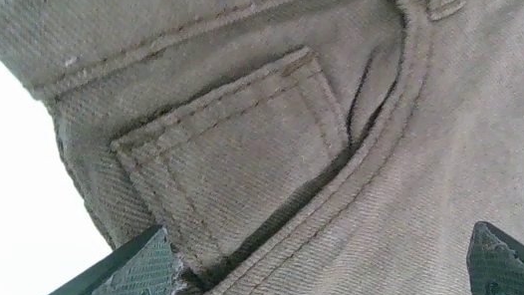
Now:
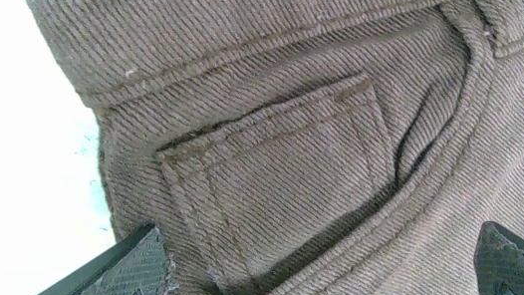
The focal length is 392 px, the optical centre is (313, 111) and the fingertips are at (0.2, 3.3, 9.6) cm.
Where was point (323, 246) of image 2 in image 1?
[287, 216]
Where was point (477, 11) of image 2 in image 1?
out of view
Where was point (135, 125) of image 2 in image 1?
[80, 112]
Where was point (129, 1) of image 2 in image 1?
out of view
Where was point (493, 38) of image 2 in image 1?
[426, 2]
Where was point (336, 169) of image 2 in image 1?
[291, 141]
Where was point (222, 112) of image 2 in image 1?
[168, 95]
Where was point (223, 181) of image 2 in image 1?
[181, 165]
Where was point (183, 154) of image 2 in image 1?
[137, 141]
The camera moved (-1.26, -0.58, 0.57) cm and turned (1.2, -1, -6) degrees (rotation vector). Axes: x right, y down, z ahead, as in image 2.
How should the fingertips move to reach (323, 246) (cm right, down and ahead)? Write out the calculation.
Match in image 1: (287, 216)
Lens distortion: small
Corrected for the turn = (287, 216) rotated by (-1.2, 1, 6) degrees = (282, 222)
Disparity in x = 282 - 323 = -41 px
Pixels from centre = 282 - 313 = -31 px
Depth = (focal length × move right - pixels from centre × move ahead) / disparity = (392 × (-1.26) - (-31) × 0.57) / (-41) = (-493.92 - (-17.67)) / (-41) = -476.25 / (-41) = 11.6 cm
Right of the camera = (x - centre x) × depth / focal length = (323 - 313) × 11.6 / 392 = 0.3 cm
Down from the camera = (y - centre y) × depth / focal length = (246 - 111) × 11.6 / 392 = 4.0 cm
From the fingertips = (right, down, depth) - fingertips = (0.3, 4.0, 11.6) - (0.2, 3.3, 9.6) = (0.1, 0.7, 2.0) cm
Is that point where the fingertips would close? maybe
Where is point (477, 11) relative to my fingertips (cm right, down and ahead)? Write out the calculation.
Match in image 1: out of view, so can't triangulate
Estimated depth ≈ 11.0 cm
Right of the camera = (x - centre x) × depth / focal length = (477 - 313) × 11.0 / 392 = 4.6 cm
Down from the camera = (y - centre y) × depth / focal length = (11 - 111) × 11.0 / 392 = -2.8 cm
From the fingertips = (right, down, depth) - fingertips = (4.6, -2.8, 11.0) - (0.2, 3.3, 9.6) = (4.4, -6.1, 1.4) cm
Is that point where the fingertips would close? no
